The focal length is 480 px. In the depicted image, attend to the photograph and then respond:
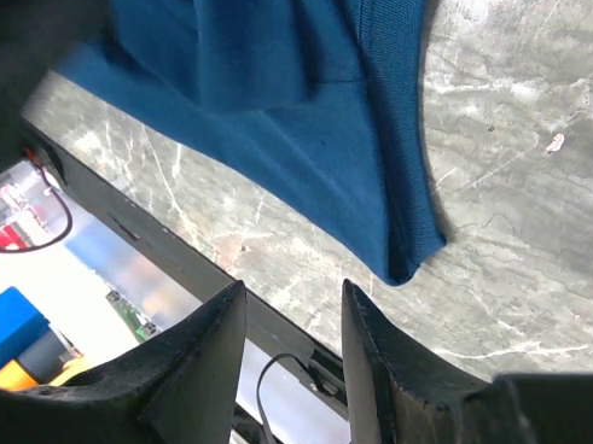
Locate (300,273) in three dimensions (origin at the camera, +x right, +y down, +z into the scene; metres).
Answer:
(0.003, 0.037, 0.342)

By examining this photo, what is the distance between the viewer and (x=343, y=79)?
0.18 metres

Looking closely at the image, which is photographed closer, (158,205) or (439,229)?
(439,229)

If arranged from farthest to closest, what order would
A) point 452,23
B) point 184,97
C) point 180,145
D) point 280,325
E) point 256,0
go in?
point 280,325
point 180,145
point 184,97
point 256,0
point 452,23

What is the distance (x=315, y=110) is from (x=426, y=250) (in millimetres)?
81

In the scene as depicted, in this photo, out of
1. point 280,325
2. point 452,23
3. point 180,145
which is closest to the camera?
point 452,23

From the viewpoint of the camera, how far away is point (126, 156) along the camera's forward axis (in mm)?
430

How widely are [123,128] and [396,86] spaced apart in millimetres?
281

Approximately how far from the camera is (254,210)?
32.6 cm

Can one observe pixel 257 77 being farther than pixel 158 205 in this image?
No

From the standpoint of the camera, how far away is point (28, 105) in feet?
0.71

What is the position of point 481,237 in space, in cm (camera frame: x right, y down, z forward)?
(7.8, 0.6, 19.7)

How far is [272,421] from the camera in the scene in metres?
0.79

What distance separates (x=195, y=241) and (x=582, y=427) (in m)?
0.44

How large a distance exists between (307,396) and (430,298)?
12.94 inches

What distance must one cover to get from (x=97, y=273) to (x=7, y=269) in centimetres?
206.5

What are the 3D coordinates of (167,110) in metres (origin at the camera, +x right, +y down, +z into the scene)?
(-0.077, -0.067, 0.288)

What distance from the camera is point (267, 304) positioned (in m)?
0.44

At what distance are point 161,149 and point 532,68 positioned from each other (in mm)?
284

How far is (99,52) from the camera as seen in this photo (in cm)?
29.7

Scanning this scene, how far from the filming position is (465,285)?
224 mm

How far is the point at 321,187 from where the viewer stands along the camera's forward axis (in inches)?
9.15

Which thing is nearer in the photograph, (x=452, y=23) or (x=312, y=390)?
(x=452, y=23)
